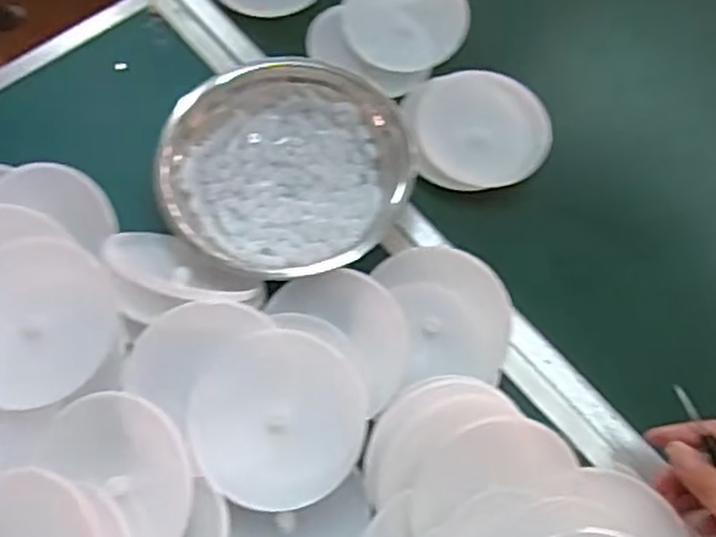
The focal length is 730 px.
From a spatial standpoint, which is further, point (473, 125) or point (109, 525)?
point (473, 125)

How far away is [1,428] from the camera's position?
1.520 feet

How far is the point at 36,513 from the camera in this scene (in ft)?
1.355

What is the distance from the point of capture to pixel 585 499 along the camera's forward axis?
0.457 metres

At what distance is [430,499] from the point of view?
45.0cm

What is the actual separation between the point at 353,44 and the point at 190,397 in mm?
367

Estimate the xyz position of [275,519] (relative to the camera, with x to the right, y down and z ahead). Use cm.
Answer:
(-5.4, 16.5, 47.8)

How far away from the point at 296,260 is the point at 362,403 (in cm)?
12.0

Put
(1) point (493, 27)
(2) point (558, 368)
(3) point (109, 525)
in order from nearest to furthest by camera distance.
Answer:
(3) point (109, 525) → (2) point (558, 368) → (1) point (493, 27)

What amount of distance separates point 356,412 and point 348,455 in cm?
2.9

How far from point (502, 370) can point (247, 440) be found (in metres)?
0.195

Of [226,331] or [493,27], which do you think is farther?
[493,27]

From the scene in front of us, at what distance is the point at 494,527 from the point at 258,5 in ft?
1.675

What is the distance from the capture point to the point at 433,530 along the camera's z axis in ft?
1.463

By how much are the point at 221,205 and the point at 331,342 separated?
16.3cm

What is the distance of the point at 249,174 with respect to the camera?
0.598m

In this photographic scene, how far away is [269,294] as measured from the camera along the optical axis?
54.4 centimetres

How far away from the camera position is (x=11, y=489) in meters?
0.420

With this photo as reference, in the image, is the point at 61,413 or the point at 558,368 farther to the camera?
the point at 558,368

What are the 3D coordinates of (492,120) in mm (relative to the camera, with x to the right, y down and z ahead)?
(116, -127, 626)

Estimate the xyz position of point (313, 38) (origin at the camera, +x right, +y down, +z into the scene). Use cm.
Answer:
(-4.0, -20.7, 65.3)

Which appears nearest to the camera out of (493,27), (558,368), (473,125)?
(558,368)

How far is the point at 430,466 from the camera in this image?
1.490ft
